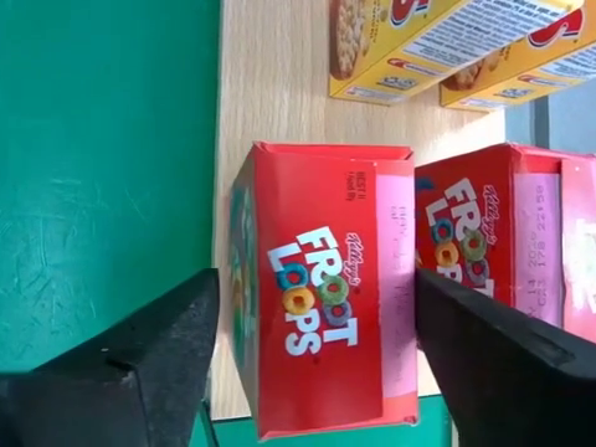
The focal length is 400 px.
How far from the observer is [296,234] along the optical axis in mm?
88

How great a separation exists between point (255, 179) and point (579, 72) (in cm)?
19.5

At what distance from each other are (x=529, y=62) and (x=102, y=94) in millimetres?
227

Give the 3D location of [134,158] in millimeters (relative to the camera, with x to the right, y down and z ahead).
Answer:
(-95, -38, 230)

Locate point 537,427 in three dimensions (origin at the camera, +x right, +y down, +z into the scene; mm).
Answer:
(37, 32, 64)

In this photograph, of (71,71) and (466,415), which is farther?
(71,71)

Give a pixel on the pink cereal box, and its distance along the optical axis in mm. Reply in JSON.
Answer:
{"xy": [320, 288], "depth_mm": 89}

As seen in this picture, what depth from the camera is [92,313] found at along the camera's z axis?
22.0 cm

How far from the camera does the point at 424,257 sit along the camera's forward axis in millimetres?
144

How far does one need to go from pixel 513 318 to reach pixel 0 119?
0.25 metres

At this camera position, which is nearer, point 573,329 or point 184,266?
point 573,329

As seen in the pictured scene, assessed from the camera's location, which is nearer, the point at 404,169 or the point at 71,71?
the point at 404,169

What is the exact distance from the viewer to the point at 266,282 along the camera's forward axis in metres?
0.09

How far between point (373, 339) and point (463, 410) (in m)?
0.02

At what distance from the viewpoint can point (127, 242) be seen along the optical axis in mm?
228

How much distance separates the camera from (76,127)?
0.723ft

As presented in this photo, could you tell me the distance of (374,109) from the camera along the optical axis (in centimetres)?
24.0

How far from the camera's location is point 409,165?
94 millimetres
